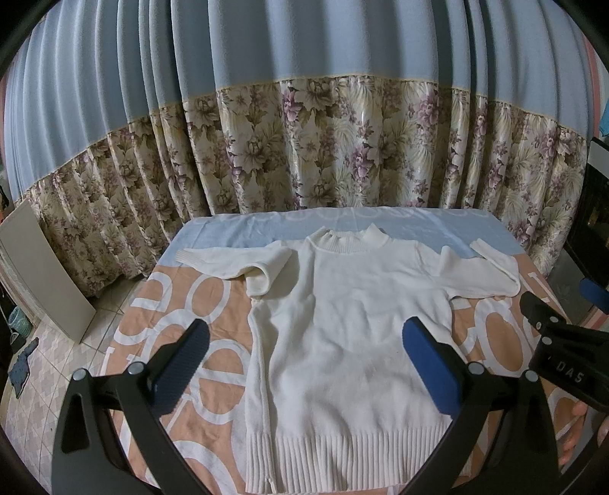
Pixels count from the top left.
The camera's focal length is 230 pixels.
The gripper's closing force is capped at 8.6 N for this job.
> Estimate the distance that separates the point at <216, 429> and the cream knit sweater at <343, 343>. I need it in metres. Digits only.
0.235
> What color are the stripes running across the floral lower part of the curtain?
The lower part of the curtain has no stripes across it; it has a flower and leaf print.
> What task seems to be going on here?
Folding a garment
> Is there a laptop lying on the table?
No, there is no laptop on the table.
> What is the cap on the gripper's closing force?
8.6 N
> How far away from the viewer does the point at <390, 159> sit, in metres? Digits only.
0.776
